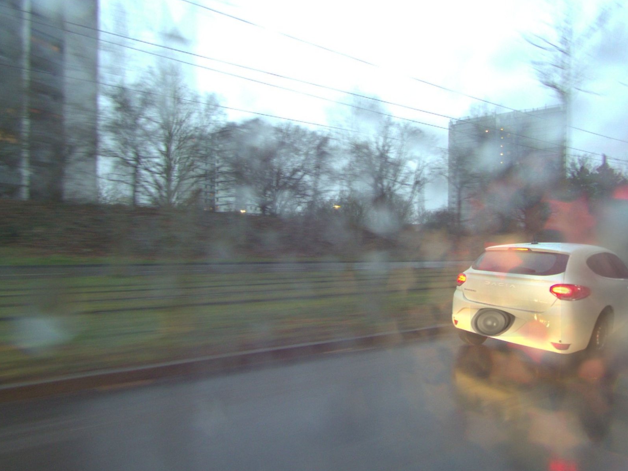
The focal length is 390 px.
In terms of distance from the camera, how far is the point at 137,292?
9028 millimetres

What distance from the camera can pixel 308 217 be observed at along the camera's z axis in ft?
114

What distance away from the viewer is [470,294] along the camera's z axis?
4.60 metres

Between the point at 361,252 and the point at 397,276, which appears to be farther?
the point at 361,252

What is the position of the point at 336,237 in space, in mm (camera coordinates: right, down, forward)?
(1890, 181, 32503)

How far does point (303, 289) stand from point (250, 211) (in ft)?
76.7

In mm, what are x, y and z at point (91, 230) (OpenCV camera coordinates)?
(-13552, -275, 23200)

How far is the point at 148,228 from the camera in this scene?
82.3 ft

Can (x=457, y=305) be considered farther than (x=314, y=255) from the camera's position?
No

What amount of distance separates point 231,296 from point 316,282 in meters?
3.83

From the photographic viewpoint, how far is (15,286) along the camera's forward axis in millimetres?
9817

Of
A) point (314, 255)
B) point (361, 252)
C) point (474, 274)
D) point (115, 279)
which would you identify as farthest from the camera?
point (361, 252)

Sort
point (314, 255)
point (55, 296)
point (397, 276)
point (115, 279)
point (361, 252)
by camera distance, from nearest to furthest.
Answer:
1. point (55, 296)
2. point (115, 279)
3. point (397, 276)
4. point (314, 255)
5. point (361, 252)

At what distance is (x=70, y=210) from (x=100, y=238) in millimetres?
3809

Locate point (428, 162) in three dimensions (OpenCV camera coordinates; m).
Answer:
(11.16, -6.81, 38.61)

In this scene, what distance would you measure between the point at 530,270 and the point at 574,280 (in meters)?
0.56

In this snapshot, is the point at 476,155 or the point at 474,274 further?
the point at 476,155

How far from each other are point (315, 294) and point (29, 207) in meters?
22.5

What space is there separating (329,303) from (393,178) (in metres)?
32.9

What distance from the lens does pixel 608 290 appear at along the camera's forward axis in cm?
474

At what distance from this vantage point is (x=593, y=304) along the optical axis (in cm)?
456

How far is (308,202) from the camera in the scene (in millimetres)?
35927

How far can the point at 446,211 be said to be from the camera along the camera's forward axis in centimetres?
4411
